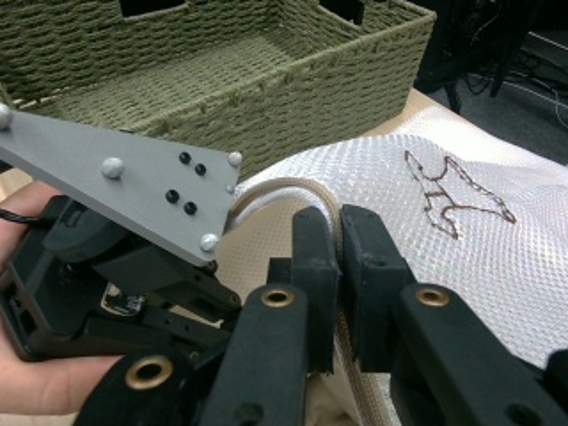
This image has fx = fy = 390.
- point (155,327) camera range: 16 cm
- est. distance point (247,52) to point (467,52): 150 cm
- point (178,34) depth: 50 cm
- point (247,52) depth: 54 cm
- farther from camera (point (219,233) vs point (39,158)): point (219,233)
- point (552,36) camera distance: 179 cm
